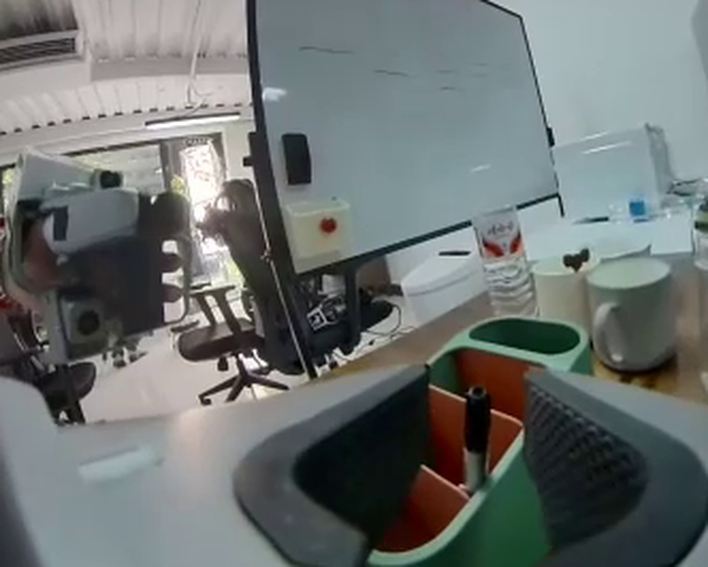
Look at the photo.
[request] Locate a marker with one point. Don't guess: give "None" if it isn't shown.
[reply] (x=476, y=438)
